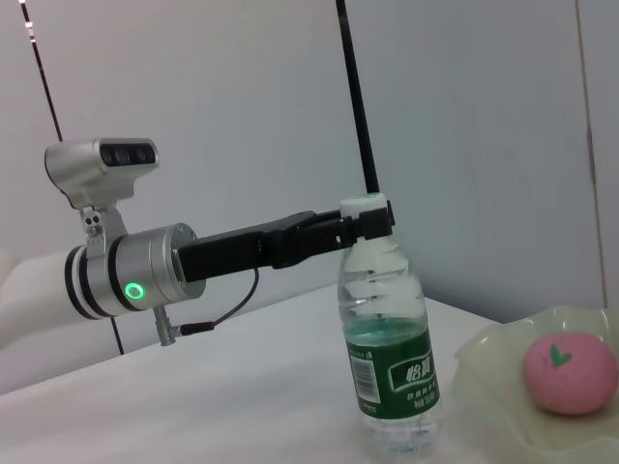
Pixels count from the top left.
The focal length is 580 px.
Q: Is the pink peach located at x=569, y=372 or the spot at x=310, y=150 the nearer one?
A: The pink peach located at x=569, y=372.
Q: Guess how far the spot at x=119, y=391 is from the lens.
A: 66.0 cm.
Q: Is it the spot at x=348, y=18 or the spot at x=537, y=21 that's farther from the camera?
A: The spot at x=348, y=18.
Q: Camera-to-spot at x=572, y=244 range?
A: 56.2 cm.
Q: need distance the spot at x=250, y=46 to the spot at x=202, y=134
A: 13.5 cm.
